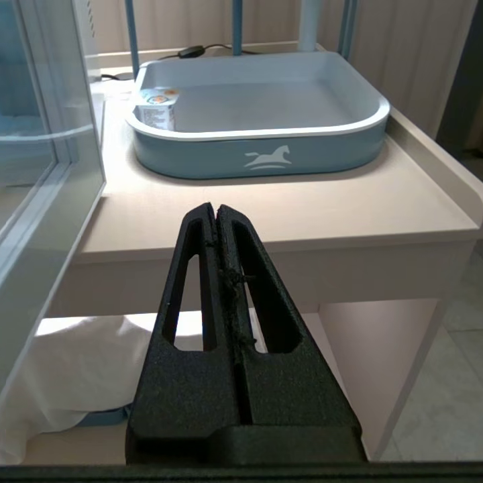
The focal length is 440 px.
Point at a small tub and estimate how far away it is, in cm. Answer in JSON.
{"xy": [280, 113], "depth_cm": 69.5}
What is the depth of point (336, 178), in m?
0.521
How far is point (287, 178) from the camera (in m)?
0.528
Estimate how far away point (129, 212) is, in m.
0.485
